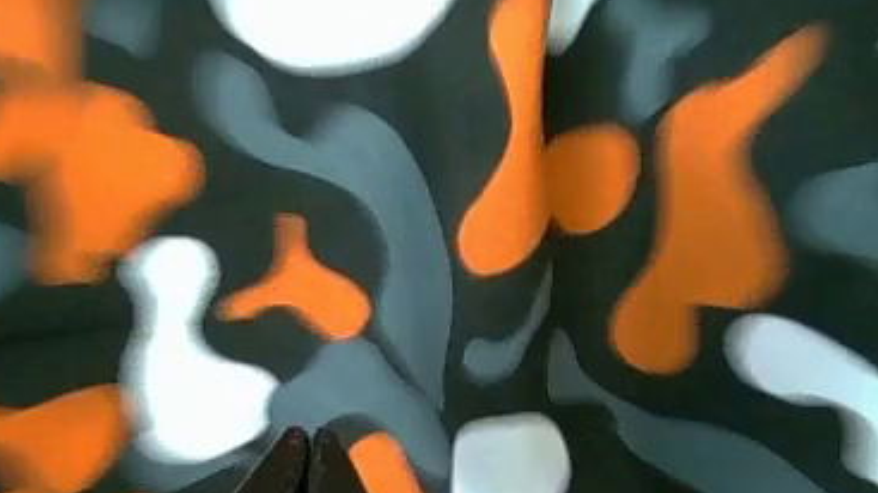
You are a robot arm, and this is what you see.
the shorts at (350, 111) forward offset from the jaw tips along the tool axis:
54 millimetres
